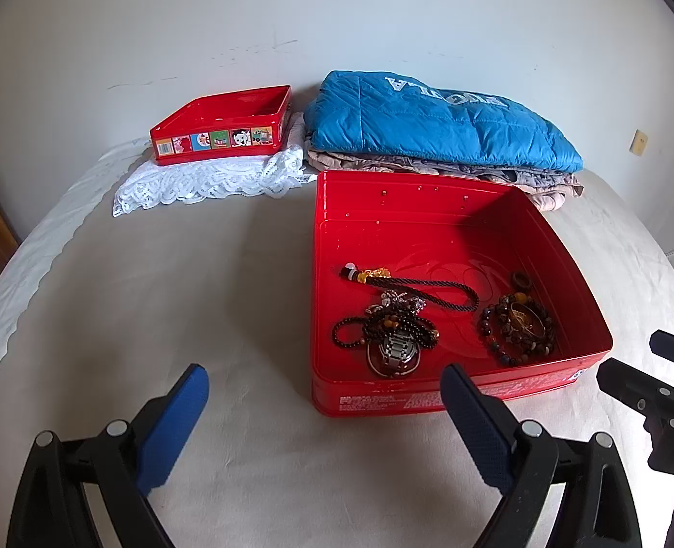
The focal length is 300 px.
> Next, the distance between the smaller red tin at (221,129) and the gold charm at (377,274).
That's roughly 0.332m.
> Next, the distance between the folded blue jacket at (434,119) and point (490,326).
That's roughly 0.297m.
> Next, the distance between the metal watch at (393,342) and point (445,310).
That's roughly 0.076m.
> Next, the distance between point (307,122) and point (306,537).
That's roughly 0.511m.
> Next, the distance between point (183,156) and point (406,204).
That's roughly 0.363m.
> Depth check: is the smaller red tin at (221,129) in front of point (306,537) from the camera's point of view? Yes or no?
no
